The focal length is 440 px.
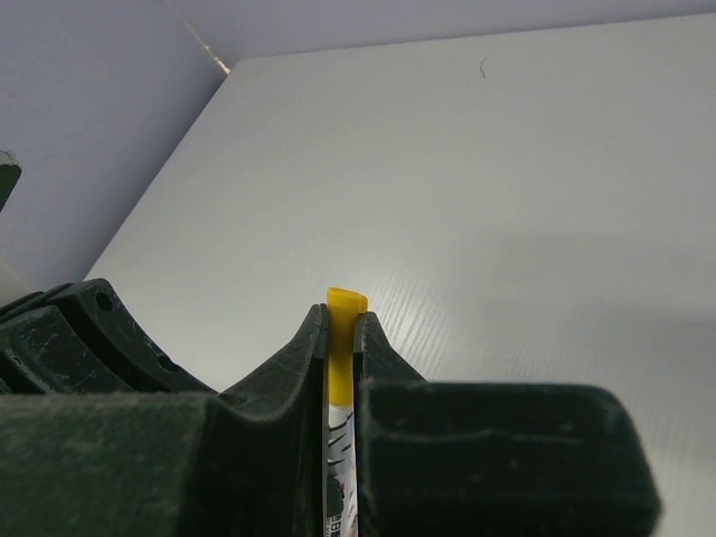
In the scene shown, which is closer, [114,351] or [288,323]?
[114,351]

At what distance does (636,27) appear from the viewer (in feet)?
1.444

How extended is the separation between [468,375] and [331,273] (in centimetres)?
17.6

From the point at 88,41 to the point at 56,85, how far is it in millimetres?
85

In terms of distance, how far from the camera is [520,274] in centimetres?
36.4

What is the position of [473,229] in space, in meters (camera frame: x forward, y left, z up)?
(0.405, -0.099, 0.032)

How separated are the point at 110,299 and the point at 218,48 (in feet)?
2.503

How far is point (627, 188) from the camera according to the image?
36.1cm

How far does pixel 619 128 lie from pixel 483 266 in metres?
0.178

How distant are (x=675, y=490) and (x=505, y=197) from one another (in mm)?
253

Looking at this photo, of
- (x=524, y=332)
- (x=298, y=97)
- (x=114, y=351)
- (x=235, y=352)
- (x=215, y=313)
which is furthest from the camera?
(x=298, y=97)

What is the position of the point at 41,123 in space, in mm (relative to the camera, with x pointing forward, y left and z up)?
(622, 464, 203)

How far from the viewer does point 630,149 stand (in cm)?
37.8

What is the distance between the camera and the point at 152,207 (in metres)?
0.667

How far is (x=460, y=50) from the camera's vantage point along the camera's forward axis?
54.0 centimetres

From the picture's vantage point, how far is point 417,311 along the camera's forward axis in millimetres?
388

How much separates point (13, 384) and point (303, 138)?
0.510 metres

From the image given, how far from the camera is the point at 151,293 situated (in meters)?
0.563

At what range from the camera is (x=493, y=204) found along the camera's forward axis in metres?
0.410

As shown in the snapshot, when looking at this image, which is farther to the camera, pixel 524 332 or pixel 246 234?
pixel 246 234

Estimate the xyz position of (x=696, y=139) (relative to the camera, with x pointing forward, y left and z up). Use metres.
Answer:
(0.357, -0.271, 0.103)

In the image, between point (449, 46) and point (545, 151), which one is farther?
point (449, 46)

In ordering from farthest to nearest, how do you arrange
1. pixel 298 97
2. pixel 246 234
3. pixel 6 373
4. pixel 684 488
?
pixel 298 97 → pixel 246 234 → pixel 684 488 → pixel 6 373
